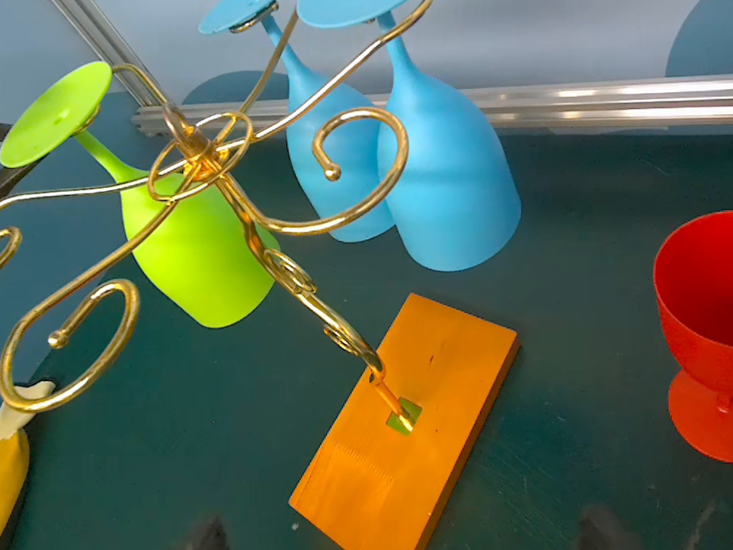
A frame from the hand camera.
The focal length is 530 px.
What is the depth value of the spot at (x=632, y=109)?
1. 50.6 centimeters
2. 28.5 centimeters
1
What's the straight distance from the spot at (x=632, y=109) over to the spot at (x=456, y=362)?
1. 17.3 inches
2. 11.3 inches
2
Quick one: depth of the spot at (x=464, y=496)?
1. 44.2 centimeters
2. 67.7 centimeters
1
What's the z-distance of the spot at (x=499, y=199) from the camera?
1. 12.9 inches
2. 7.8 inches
1
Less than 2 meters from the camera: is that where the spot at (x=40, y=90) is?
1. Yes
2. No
1
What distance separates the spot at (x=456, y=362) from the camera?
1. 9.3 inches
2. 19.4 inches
2
